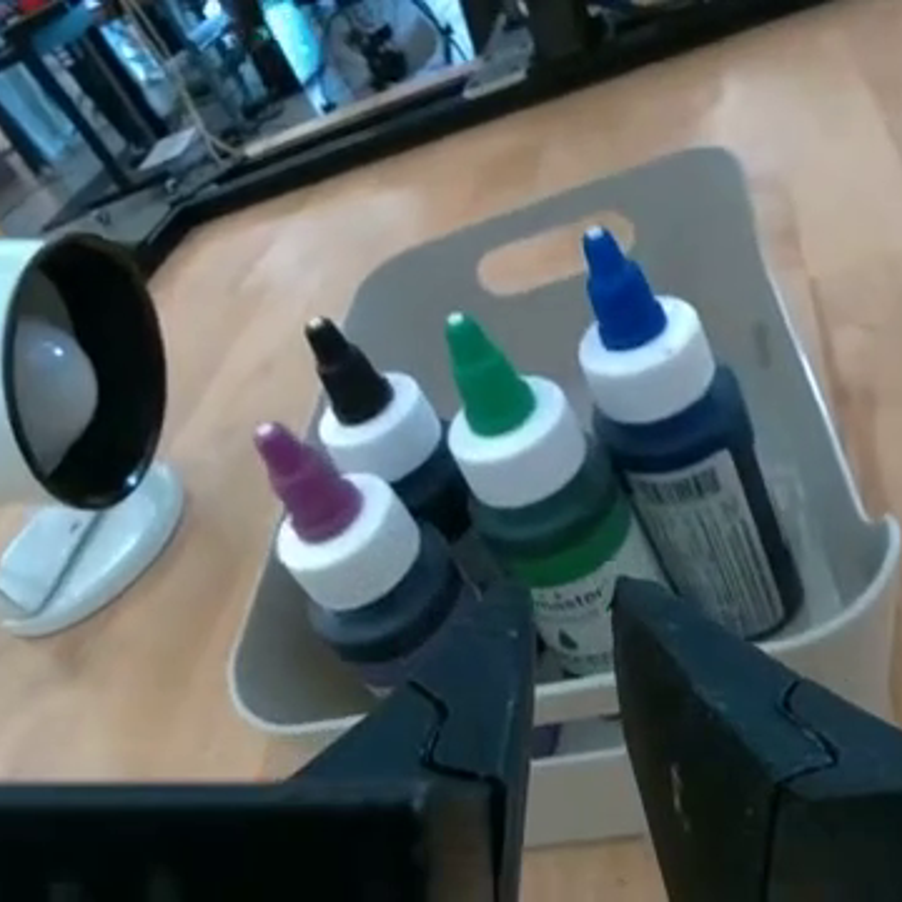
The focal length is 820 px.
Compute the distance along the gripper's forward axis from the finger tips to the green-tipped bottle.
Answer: about 60 millimeters
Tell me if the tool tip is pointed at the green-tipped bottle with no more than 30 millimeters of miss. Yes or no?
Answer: yes
